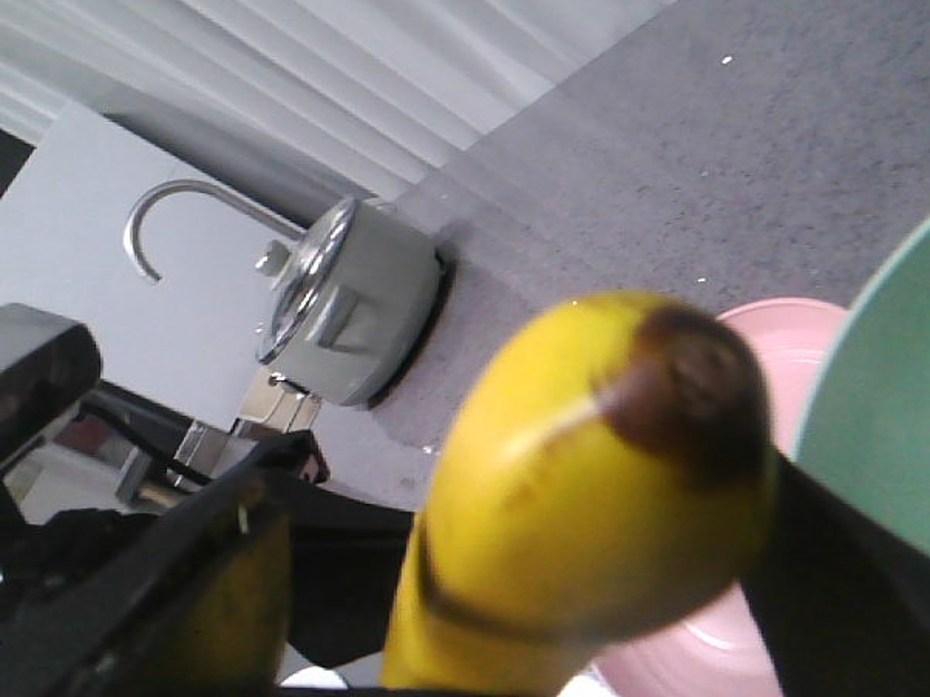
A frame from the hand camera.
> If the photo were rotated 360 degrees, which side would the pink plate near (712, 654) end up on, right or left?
right
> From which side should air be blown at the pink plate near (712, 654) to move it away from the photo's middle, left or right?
left
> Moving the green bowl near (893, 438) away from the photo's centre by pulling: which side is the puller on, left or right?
right
